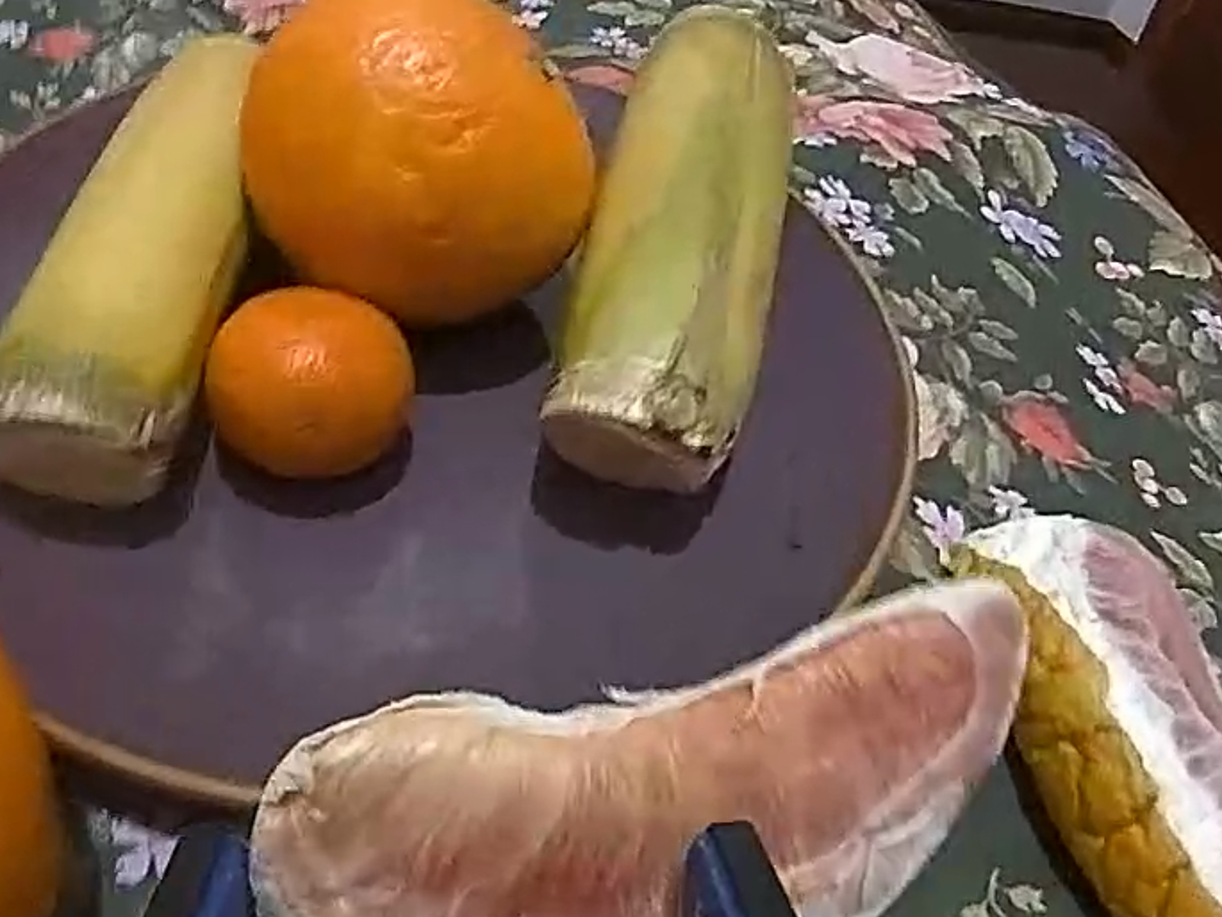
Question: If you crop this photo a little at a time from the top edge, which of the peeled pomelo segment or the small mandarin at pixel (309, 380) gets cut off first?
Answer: the small mandarin

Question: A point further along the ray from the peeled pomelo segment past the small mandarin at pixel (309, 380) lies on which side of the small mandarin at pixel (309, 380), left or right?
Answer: left

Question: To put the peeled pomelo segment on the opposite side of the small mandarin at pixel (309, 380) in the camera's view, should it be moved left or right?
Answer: left

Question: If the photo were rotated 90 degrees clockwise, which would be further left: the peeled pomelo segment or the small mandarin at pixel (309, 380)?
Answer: the peeled pomelo segment

